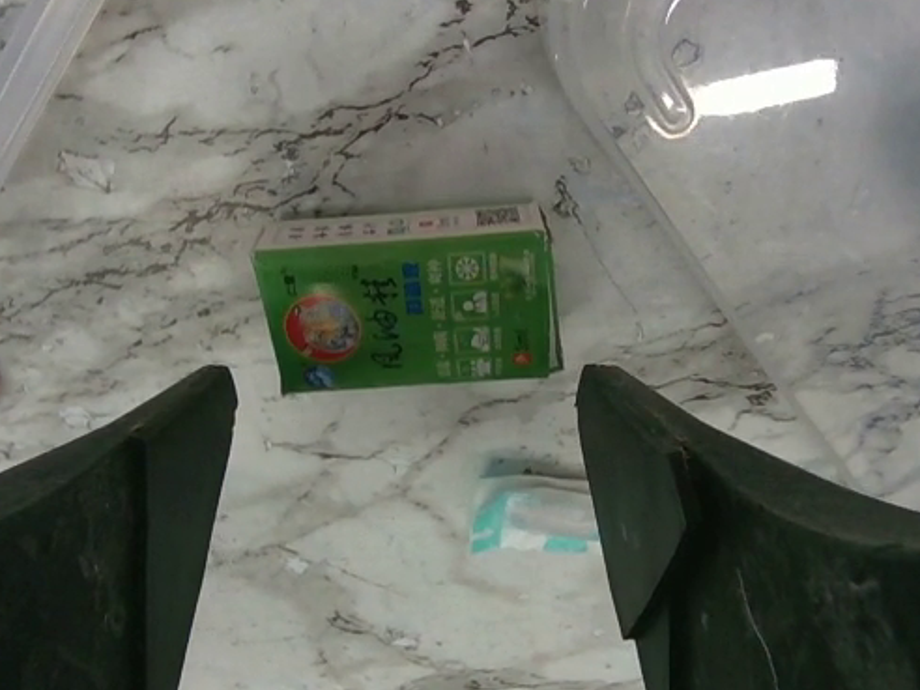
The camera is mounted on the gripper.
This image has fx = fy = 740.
[request] Are the gripper and the green box at (425, 296) aligned to within 3 centimetres? Yes or no?
[reply] yes
[request] Robot, how far forward along the approach axis is the green box at (425, 296) from your fingertips?
[reply] about 0.7 centimetres
